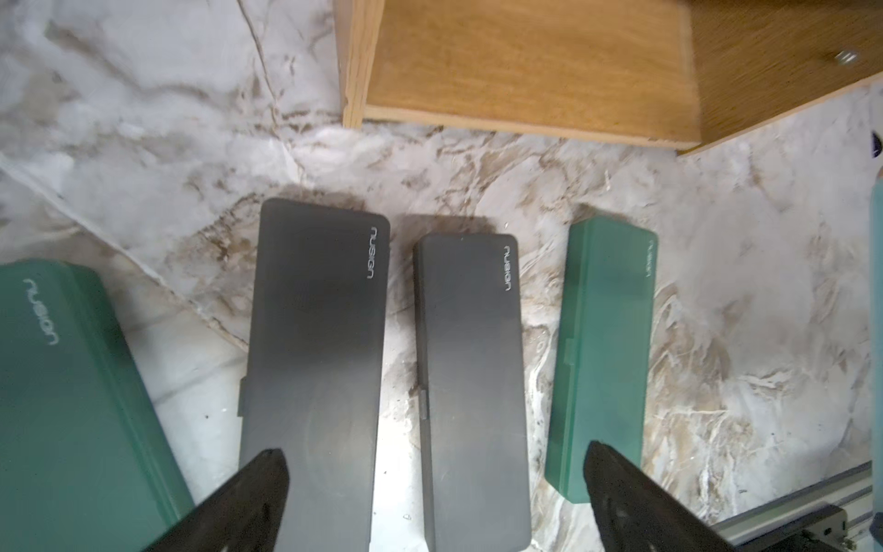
(1) Closer to the jaws, the black case located at x=470, y=365 or is it the green case located at x=599, y=392? Tell me briefly.
Solution: Looks like the black case.
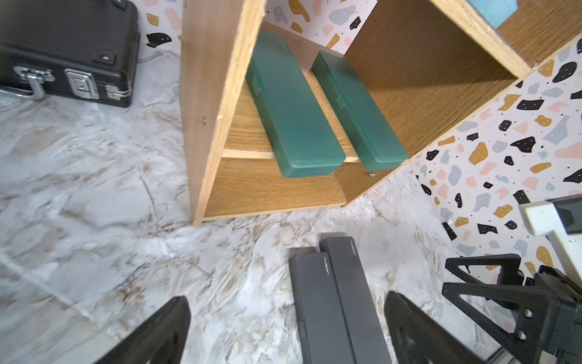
(2) Closer to the jaws, the black case located at x=67, y=42 or is it the green case located at x=380, y=150? Tell me briefly.
Solution: Looks like the green case.
